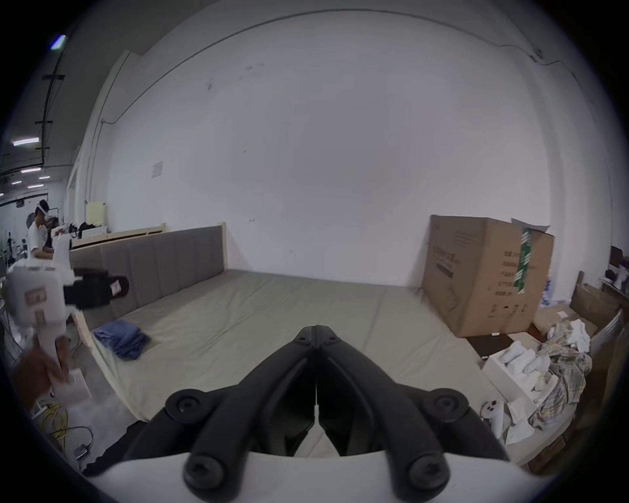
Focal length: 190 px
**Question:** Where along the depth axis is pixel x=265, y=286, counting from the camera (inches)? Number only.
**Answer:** 44.0

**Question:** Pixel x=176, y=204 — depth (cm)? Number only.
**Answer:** 148.2

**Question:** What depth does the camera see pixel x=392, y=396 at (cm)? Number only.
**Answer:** 4.7

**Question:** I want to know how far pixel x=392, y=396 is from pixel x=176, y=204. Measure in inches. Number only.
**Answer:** 81.6

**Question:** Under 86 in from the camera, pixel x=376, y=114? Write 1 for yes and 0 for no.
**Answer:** 1

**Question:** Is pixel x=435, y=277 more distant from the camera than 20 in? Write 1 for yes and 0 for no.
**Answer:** 1

